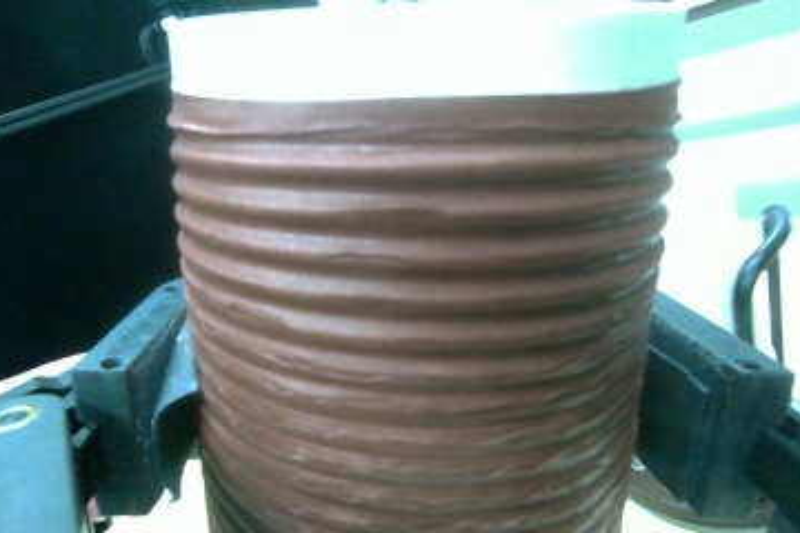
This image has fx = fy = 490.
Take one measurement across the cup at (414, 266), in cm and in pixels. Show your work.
True span ≈ 6.2 cm
Edges: (183, 266), (656, 266)
Span in the image = 656 − 183 = 473 px
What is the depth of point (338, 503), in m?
0.060
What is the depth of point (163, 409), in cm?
6.7
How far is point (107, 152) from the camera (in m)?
1.221
